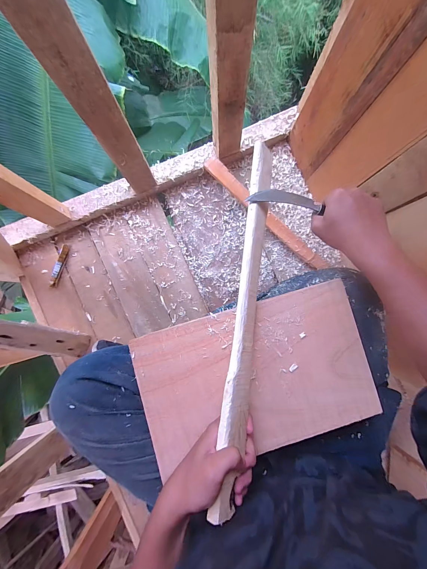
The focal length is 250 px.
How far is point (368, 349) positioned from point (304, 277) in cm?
15.1

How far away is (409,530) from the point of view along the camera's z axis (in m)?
0.205

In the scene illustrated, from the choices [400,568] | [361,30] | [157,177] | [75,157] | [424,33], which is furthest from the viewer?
[75,157]

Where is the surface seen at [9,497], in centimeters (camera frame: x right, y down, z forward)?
(-31.1, 32.5, 37.8)

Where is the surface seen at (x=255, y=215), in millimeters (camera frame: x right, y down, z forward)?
(62, -101, 364)

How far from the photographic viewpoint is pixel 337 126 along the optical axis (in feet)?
1.352

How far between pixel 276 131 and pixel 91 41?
0.837 m

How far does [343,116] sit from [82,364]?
55.3 cm

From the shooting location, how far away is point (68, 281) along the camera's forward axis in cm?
58.6

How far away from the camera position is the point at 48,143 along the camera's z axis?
3.404 ft

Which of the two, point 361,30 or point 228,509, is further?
point 361,30

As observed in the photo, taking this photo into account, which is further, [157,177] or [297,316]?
[157,177]

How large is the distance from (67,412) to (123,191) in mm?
440

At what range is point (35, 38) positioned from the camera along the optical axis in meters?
0.236

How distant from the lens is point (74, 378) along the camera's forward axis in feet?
1.132

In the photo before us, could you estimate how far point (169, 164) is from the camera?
553 millimetres

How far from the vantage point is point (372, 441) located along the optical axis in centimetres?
40.2

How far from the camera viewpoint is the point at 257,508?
28.7cm

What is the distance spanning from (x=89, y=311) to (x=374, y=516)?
23.20 inches

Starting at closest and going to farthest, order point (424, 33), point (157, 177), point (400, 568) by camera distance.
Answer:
point (400, 568) < point (424, 33) < point (157, 177)

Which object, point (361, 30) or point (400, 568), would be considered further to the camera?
point (361, 30)

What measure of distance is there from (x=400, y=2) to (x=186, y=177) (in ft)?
1.322

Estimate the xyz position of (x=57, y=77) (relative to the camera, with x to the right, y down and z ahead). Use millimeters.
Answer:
(-173, -229, 273)
